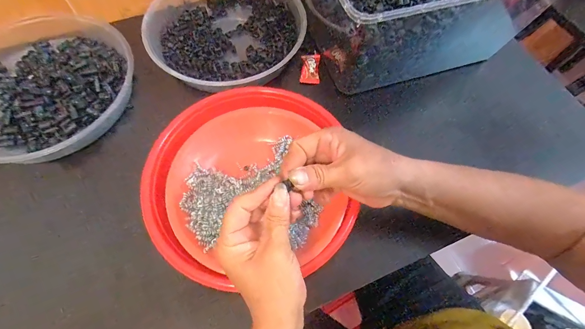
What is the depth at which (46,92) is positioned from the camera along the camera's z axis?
14.51 inches

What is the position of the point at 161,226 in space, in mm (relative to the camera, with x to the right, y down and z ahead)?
(-139, 65, 302)

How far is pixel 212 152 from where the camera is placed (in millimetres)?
349

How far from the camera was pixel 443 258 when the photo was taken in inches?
42.16

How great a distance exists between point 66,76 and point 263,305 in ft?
1.280

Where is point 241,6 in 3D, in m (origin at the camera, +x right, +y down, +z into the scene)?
(-0.085, -0.262, 0.474)

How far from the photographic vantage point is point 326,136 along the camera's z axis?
251mm

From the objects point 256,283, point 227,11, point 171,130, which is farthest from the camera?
point 227,11

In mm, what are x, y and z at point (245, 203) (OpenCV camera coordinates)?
(-37, 31, 226)

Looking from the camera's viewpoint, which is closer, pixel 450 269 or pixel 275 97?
pixel 275 97

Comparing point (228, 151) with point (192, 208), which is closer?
point (192, 208)

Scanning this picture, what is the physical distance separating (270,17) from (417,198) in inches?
14.17

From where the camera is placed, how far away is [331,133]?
250 mm

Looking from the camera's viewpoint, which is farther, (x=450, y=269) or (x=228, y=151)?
(x=450, y=269)

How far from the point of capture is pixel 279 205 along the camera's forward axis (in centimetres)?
23.0

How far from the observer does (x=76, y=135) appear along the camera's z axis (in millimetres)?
355

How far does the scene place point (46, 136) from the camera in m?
0.355

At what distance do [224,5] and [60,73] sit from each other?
0.858ft

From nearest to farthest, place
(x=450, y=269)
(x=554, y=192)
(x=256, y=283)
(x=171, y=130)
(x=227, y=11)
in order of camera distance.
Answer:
(x=256, y=283), (x=554, y=192), (x=171, y=130), (x=227, y=11), (x=450, y=269)

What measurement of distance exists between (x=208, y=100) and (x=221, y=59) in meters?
0.086

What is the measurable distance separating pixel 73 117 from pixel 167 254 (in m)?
0.222

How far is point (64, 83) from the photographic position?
0.372m

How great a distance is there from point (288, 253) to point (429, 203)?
5.62 inches
